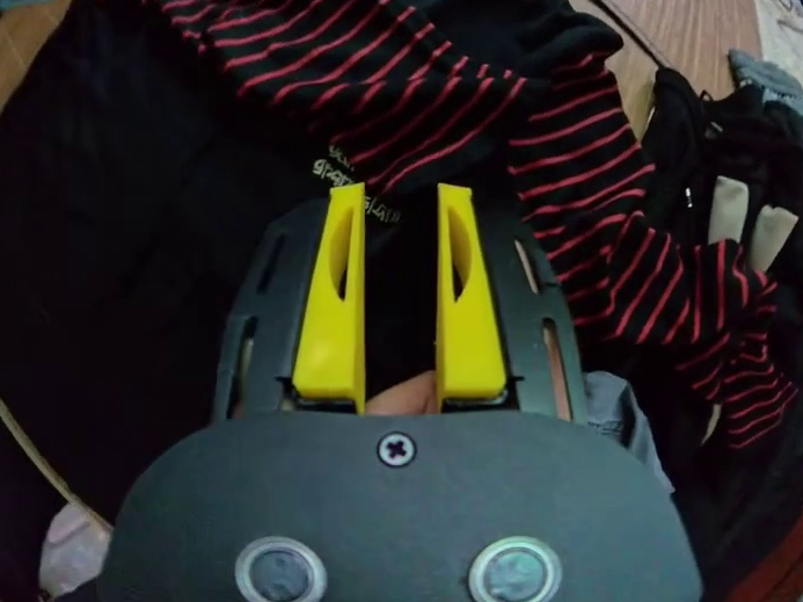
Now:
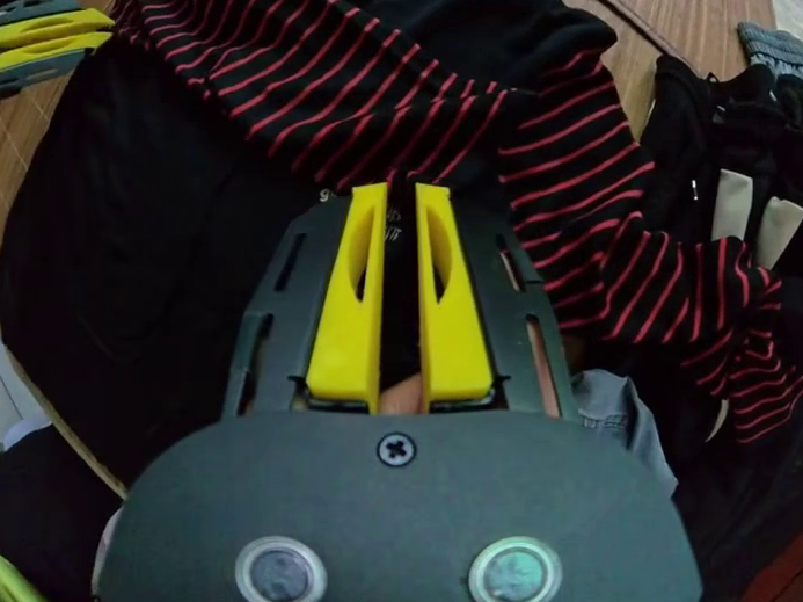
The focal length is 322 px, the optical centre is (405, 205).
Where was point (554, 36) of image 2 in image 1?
[566, 34]
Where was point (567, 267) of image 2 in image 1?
[573, 261]
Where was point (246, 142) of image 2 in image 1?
[239, 97]
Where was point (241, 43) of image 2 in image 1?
[246, 3]
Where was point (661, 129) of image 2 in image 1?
[660, 136]
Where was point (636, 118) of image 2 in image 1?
[637, 123]
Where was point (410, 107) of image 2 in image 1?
[423, 80]
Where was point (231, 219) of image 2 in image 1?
[212, 187]
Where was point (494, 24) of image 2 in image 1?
[507, 17]
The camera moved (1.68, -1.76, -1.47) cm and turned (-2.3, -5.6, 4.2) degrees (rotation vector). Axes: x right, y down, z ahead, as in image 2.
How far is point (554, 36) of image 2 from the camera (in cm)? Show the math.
Match in image 1: (566, 34)
Lens distortion: too large to triangulate
Depth ≈ 17.5 cm
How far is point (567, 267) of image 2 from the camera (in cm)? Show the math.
Match in image 1: (573, 261)
Lens distortion: too large to triangulate
Depth ≈ 16.9 cm
